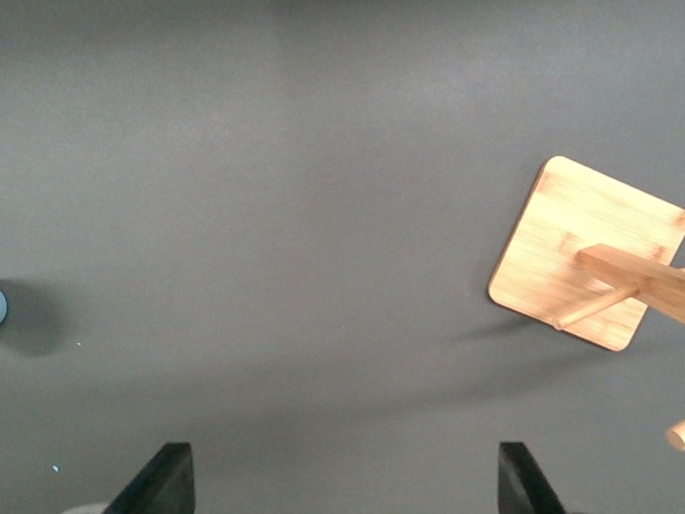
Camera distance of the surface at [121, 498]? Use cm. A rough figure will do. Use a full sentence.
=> Relative to the camera, the surface at [121, 498] sits at a depth of 12 centimetres.
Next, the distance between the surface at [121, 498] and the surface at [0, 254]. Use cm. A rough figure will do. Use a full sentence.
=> distance from the surface at [121, 498] to the surface at [0, 254] is roughly 57 centimetres
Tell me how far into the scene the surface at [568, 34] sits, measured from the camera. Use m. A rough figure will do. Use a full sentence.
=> The camera sees the surface at [568, 34] at a depth of 0.51 metres.
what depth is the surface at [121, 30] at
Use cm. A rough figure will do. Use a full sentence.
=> The distance from the camera to the surface at [121, 30] is 54 centimetres.
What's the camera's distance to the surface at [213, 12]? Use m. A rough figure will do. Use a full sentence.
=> From the viewpoint of this photo, the surface at [213, 12] is 0.53 metres away.
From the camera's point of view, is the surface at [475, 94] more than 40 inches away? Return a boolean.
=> False
